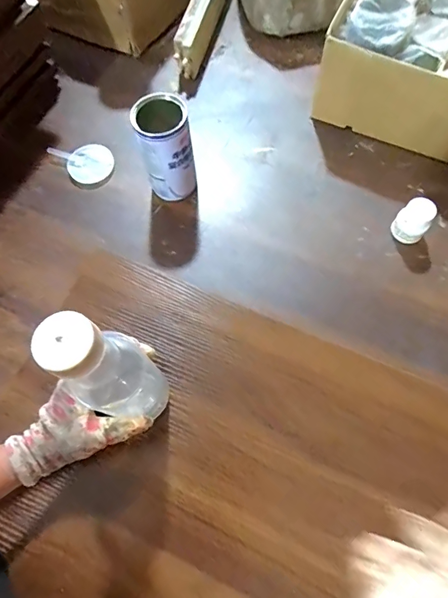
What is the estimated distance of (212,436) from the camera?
0.422m

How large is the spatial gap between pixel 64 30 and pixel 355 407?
26.61 inches

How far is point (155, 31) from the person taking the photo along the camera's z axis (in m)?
0.638

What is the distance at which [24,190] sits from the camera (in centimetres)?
55.2

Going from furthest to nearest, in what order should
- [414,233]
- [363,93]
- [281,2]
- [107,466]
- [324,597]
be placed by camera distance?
[281,2] → [363,93] → [414,233] → [107,466] → [324,597]

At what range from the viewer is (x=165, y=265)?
51.4cm

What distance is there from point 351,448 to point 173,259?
1.008 feet

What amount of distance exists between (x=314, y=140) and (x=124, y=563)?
0.569m

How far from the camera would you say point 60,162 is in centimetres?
58.0

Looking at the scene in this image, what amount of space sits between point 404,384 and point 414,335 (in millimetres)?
67

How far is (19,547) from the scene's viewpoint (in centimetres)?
38.2

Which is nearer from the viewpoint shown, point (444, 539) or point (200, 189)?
point (444, 539)

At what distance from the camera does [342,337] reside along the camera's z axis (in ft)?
1.502

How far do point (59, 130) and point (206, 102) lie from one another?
9.18 inches

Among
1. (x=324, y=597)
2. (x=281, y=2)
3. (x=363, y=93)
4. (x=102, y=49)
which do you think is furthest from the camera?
(x=102, y=49)

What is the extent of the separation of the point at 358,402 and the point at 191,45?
556 mm

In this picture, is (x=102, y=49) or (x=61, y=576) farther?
(x=102, y=49)

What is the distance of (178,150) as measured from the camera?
0.465 metres

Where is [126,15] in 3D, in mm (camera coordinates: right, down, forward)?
(-144, -417, 579)

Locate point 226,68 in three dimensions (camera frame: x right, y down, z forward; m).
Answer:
(0.004, -0.369, 0.628)

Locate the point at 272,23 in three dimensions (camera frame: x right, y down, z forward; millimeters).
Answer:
(76, -436, 622)

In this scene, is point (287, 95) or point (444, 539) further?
point (287, 95)

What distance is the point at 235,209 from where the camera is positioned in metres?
0.535
